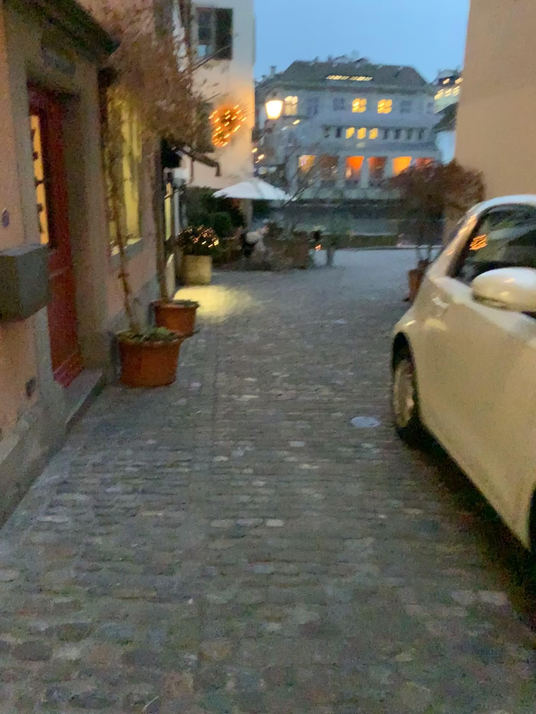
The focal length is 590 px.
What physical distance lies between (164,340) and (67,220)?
4.14 ft

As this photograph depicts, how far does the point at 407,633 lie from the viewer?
74.6 inches

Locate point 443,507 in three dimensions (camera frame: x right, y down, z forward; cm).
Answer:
(83, 74, 275)

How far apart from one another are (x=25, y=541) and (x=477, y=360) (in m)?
1.94

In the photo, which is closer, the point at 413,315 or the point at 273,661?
the point at 273,661

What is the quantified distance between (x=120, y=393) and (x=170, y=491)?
1593 millimetres

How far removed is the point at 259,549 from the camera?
7.68 feet

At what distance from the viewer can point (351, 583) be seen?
2.15 meters

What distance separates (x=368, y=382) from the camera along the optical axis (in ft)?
15.0

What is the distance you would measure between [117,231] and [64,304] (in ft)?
2.90

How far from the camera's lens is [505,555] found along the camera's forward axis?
7.85ft

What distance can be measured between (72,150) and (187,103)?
1.16 meters

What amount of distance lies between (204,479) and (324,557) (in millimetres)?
846

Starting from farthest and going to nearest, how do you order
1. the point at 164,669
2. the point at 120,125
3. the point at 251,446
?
the point at 120,125, the point at 251,446, the point at 164,669

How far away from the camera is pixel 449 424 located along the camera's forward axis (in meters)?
2.72

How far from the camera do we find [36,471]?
2.88 m

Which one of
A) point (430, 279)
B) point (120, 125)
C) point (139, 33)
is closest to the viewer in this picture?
point (430, 279)

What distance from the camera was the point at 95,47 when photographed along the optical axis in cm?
364

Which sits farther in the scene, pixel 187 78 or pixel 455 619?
pixel 187 78

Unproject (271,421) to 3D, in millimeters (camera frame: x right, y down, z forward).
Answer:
(25, 466, 3801)

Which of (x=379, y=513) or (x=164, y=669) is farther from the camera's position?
(x=379, y=513)

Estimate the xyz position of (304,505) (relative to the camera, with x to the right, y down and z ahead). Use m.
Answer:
(0.17, 0.72, 2.72)

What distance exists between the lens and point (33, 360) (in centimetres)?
288
